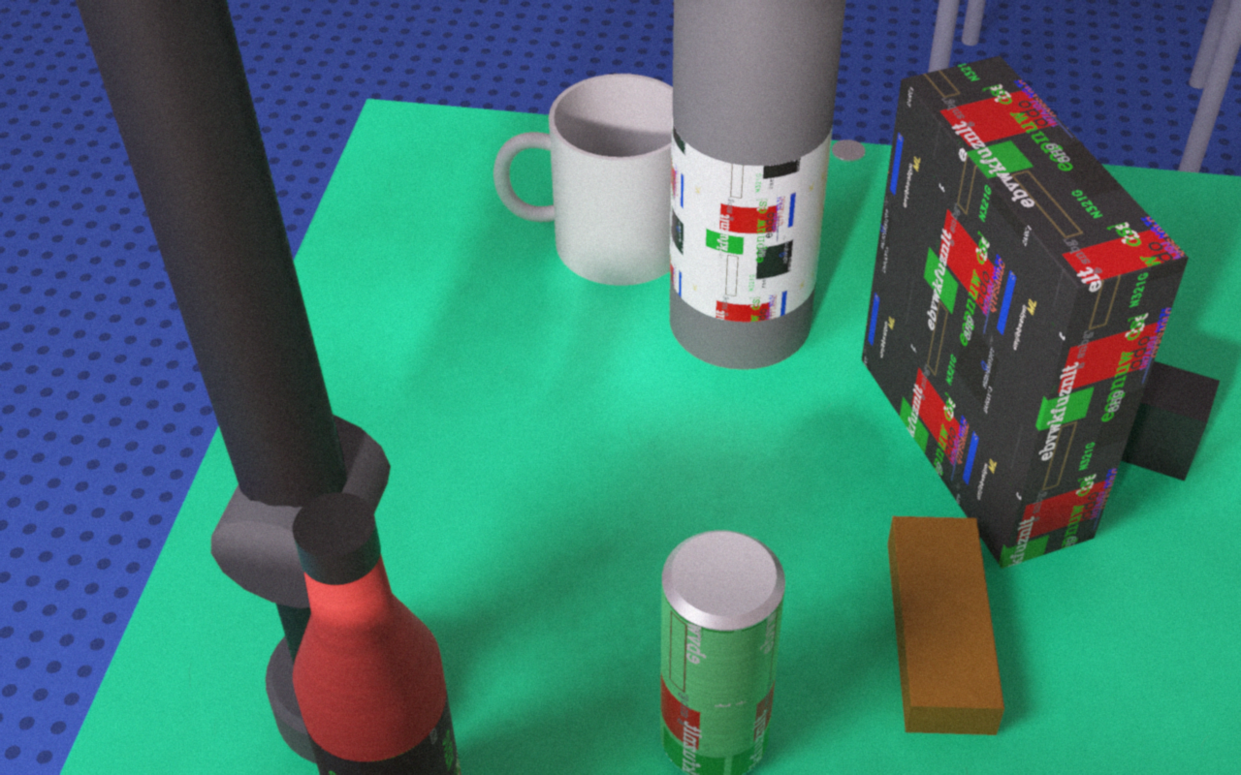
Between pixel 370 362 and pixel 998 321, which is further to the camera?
pixel 370 362

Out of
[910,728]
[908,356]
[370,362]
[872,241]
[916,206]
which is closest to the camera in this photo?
[910,728]

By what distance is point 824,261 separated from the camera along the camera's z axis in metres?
1.007

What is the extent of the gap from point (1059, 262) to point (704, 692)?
0.815ft

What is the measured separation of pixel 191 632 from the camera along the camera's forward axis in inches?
32.08

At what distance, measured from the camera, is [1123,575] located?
0.832 m

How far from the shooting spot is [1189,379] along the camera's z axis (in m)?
0.864

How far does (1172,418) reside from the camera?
2.788 feet

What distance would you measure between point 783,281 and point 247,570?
37.1 centimetres

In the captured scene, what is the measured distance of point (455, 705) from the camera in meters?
0.782

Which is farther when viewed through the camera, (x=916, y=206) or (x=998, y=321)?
(x=916, y=206)

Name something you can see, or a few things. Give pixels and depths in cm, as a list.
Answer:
- mug (603,192): 94.0 cm
- bottle (365,655): 60.0 cm

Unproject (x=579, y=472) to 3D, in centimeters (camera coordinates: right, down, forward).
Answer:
(-2.3, 4.8, 88.7)

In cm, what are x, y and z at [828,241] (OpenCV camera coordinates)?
(13.6, -9.5, 101.9)

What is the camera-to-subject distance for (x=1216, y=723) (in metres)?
0.770

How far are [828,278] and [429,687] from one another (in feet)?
1.524

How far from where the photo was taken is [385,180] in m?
1.068

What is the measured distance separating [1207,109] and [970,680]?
1648 millimetres
